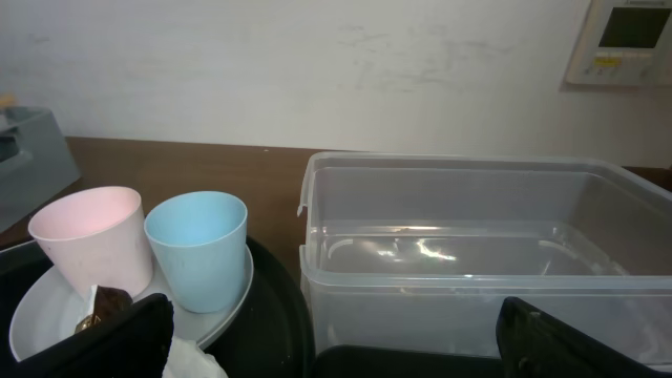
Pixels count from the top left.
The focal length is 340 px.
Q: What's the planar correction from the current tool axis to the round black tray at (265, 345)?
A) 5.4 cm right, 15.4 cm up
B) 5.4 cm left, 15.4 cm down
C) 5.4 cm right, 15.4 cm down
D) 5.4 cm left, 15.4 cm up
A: B)
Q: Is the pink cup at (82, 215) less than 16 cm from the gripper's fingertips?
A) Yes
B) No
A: B)
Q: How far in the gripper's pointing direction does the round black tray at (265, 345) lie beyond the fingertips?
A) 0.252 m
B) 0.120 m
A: B)
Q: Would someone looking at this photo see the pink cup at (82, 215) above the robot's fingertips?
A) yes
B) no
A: A)
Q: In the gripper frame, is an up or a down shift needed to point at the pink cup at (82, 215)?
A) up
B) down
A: B)
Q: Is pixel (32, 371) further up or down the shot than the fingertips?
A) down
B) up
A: A)
